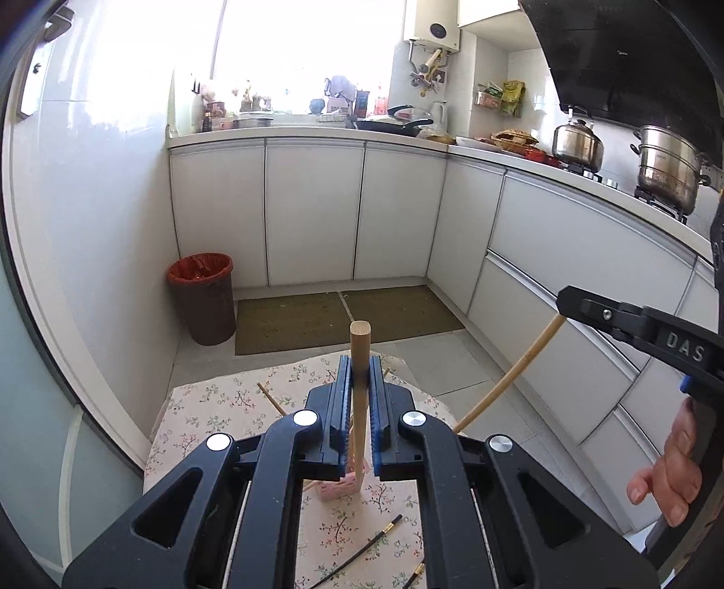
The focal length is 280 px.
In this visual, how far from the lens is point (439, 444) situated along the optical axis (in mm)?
66

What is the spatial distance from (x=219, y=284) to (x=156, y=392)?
0.436m

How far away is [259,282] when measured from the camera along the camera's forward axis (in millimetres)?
1218

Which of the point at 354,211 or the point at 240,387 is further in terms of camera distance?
the point at 354,211

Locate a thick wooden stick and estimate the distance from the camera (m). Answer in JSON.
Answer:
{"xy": [360, 362], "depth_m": 0.111}

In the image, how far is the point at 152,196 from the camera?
70.2cm

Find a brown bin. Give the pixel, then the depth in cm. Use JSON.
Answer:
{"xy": [203, 298], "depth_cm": 86.5}

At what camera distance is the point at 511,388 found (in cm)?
92.5

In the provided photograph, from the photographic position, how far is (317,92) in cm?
132.2

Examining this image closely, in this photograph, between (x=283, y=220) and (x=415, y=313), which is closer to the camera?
(x=283, y=220)

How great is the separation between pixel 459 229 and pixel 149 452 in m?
1.303

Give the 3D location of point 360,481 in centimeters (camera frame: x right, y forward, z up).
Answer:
(-0.1, 34.6, -27.3)

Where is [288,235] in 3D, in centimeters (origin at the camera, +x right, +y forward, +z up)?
(-31.3, 113.9, 25.6)

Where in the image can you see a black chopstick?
[362,550]

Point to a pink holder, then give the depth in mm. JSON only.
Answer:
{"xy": [340, 489], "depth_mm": 338}

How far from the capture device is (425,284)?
1531 mm

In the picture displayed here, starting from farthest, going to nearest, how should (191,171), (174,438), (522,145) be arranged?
(522,145) → (191,171) → (174,438)

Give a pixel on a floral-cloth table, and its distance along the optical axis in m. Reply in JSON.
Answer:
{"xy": [212, 421], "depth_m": 0.446}

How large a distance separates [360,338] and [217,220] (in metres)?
1.118

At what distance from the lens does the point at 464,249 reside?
113.7 cm

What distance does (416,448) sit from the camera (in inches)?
2.73

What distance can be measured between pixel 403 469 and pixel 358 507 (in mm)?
406
